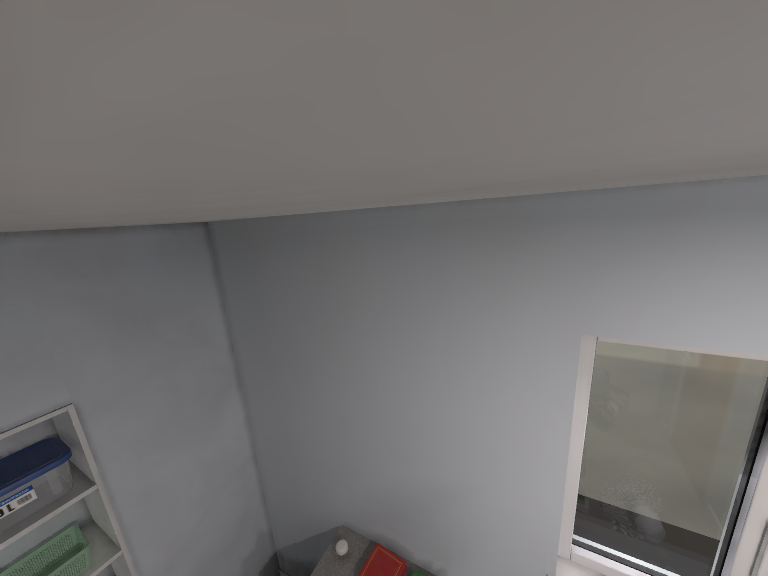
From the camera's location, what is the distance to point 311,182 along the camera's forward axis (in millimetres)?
223

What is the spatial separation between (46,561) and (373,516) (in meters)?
1.392

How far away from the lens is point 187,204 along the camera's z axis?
0.349 meters

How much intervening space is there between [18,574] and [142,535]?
1.396 ft

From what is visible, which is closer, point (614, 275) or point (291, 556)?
point (614, 275)

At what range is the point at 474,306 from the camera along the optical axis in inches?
37.85

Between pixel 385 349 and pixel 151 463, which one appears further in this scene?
pixel 151 463

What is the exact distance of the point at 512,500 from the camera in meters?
1.075

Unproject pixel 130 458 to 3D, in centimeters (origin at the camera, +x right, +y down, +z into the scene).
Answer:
(-113.3, 76.2, 129.2)

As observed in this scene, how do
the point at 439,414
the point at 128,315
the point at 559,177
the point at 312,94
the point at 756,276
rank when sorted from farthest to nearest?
the point at 128,315 → the point at 439,414 → the point at 756,276 → the point at 559,177 → the point at 312,94

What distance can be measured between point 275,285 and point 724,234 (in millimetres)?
1495

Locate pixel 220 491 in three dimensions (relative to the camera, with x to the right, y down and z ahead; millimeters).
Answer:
(-952, 1185, 1683)

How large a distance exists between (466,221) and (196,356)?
1.499 meters

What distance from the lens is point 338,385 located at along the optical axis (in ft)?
4.469

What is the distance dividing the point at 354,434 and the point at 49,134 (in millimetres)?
1513

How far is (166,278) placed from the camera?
137.5 centimetres

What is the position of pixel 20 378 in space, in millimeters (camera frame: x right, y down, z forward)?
(-1259, 313, 1001)

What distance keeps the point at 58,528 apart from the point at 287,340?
1.305 meters

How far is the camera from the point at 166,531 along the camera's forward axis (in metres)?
1.440

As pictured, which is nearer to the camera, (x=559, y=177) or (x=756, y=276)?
(x=559, y=177)

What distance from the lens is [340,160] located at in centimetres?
14.6

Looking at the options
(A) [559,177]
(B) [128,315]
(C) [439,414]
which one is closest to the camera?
(A) [559,177]

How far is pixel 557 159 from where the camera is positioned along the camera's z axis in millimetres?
192
